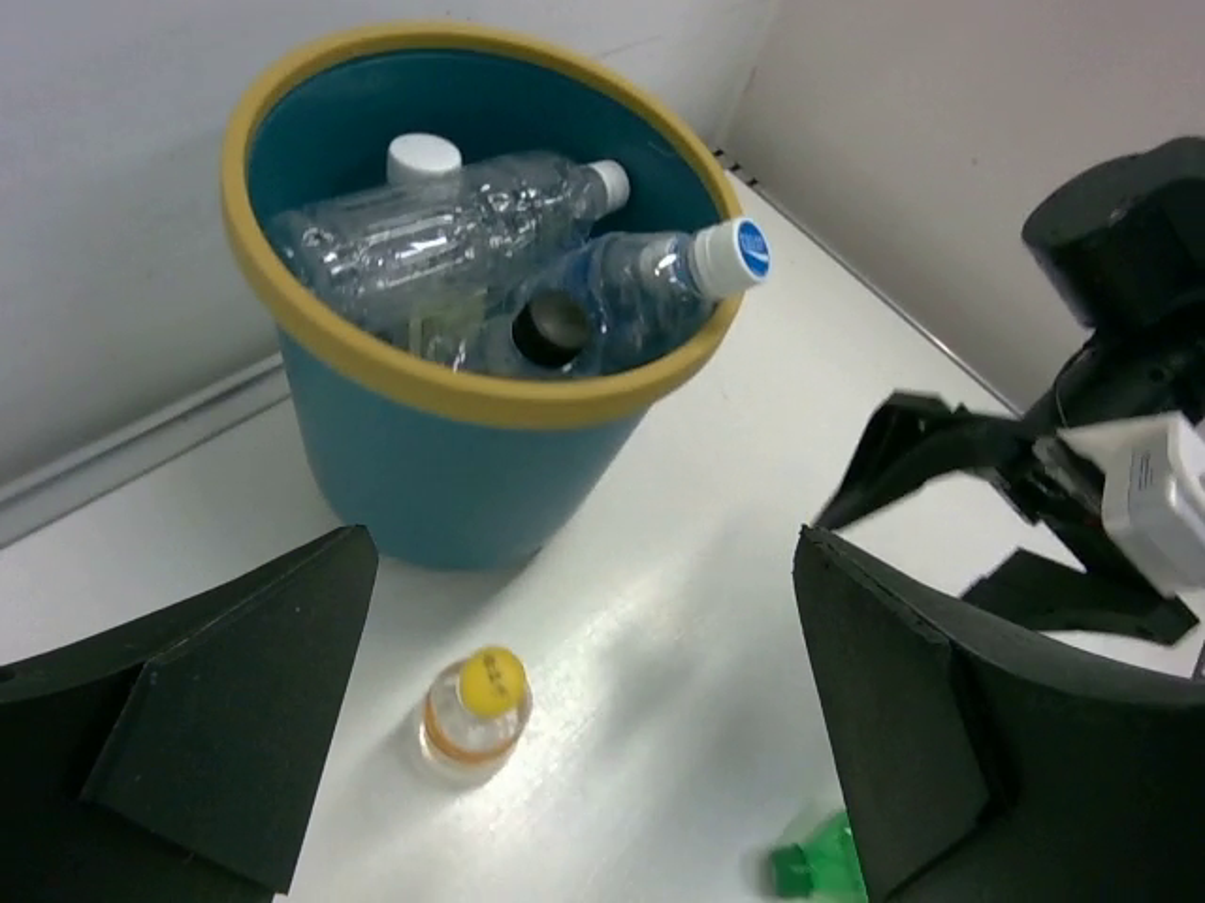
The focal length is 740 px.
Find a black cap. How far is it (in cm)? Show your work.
Location: (550, 330)
Opposite edges: (525, 357), (579, 302)
Apparent size = sqrt((579 - 525)^2 + (357 - 302)^2) = 77 px
Real size: about 3.3 cm
Depth = focal length * real size / apparent size = 740 * 3.3 / 77 = 31.7 cm
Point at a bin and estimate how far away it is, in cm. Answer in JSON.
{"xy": [462, 469], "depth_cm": 35.0}
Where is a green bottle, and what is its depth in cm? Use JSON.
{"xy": [821, 870], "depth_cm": 46.2}
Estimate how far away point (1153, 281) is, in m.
0.303
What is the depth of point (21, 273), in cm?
41.7
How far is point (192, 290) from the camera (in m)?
0.511
